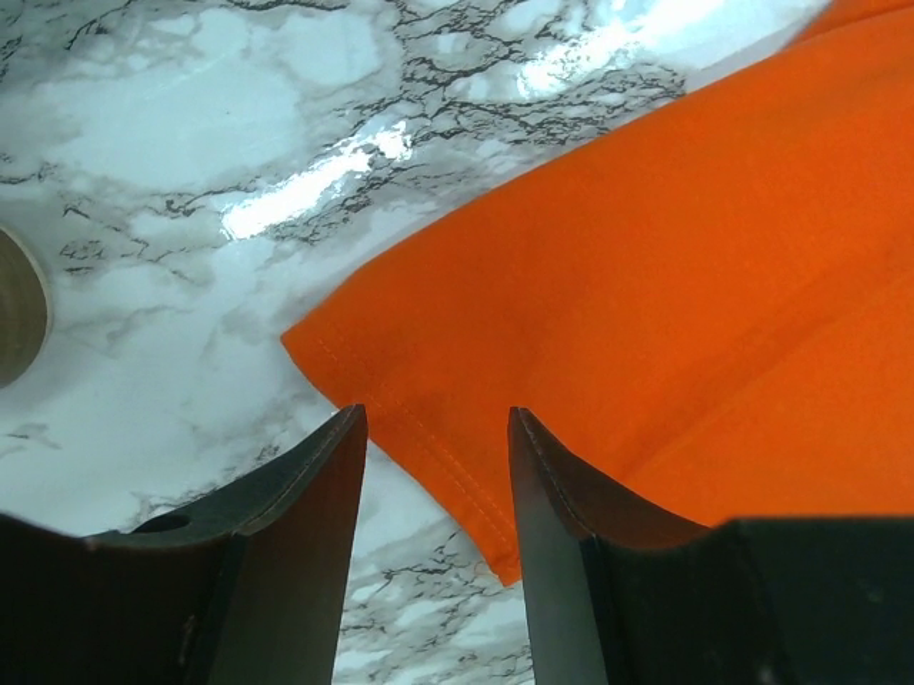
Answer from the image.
1. How far forward of the tool tip is the orange t-shirt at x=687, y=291, along the tool axis in meters? Reply in plain English.
The orange t-shirt: 0.074 m.
2. From the wrist camera, does the orange t-shirt show up left or right of the gripper? Reply in plain English.
I'd say right.
